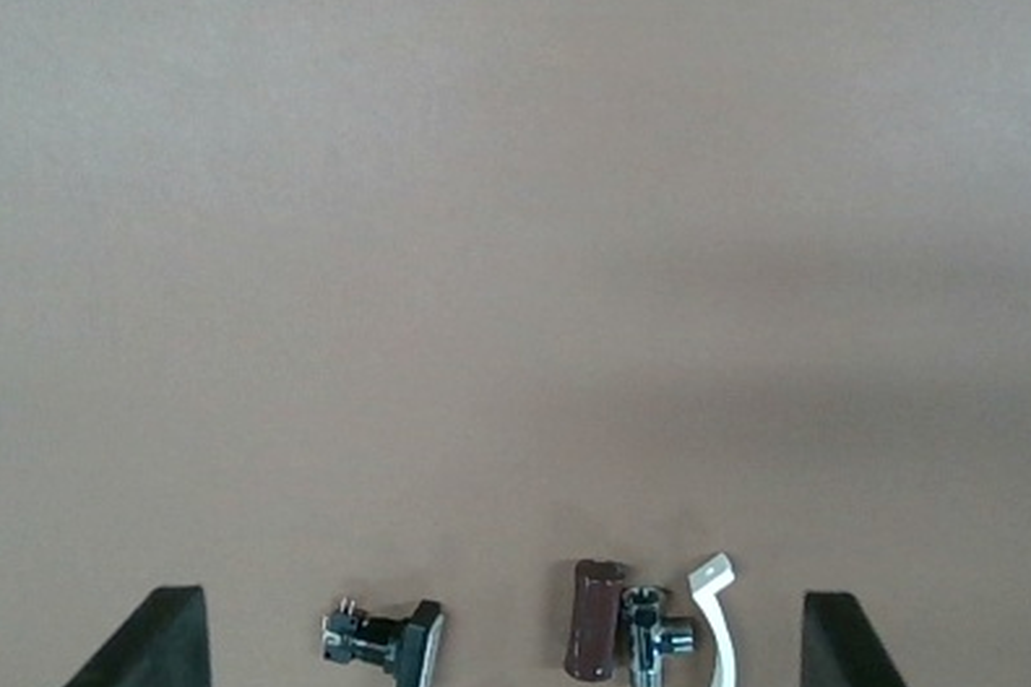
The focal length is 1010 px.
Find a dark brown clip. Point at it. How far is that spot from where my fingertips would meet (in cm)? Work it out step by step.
Where the fingertips would meet: at (504, 647), depth ≈ 16.4 cm
Dark brown clip: at (592, 620), depth ≈ 56.2 cm
Forward = object depth − fingertip depth = 56.2 − 16.4 = 39.8 cm
Right of the fingertips ≈ 2.4 cm
Down from the fingertips ≈ 13.5 cm
Total distance = √(forward² + right² + down²) = √(39.8² + 2.4² + 13.5²) = 42.1 cm
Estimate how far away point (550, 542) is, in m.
0.578
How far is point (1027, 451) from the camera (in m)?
0.587
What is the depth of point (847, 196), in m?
0.566
